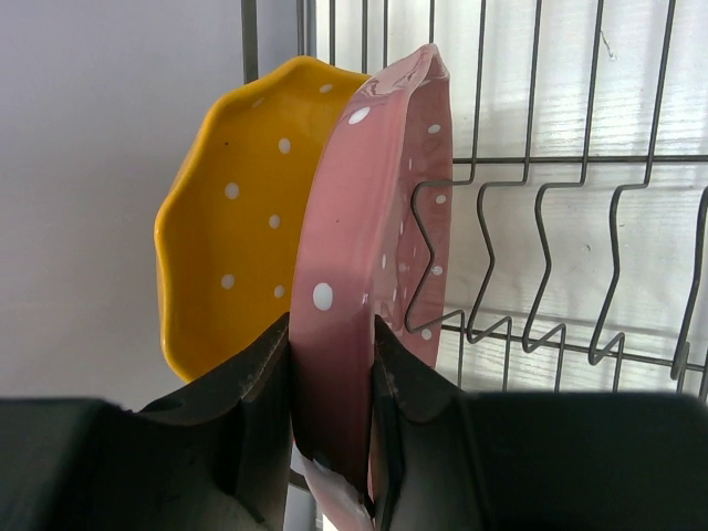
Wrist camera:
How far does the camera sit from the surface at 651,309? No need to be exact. roughly 10 inches
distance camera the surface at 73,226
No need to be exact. roughly 9 inches
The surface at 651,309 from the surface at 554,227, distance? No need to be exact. roughly 3 inches
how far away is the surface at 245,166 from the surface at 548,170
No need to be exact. roughly 7 inches
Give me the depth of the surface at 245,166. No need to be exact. roughly 7 inches
